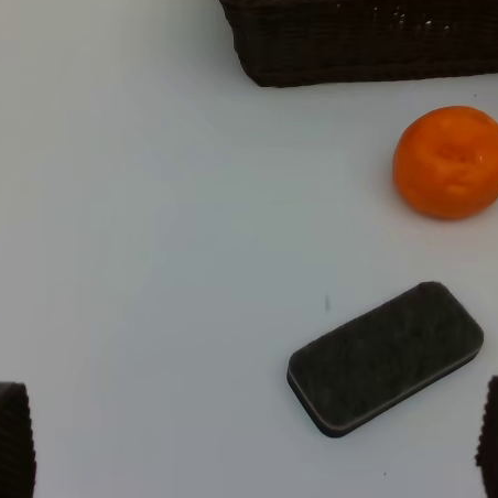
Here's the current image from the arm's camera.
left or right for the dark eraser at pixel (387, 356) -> I'm going with right.
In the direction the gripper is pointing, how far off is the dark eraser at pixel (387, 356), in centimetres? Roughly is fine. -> About 22 cm along the axis.
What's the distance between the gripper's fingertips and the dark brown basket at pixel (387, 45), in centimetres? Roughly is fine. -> Distance is 42 cm.
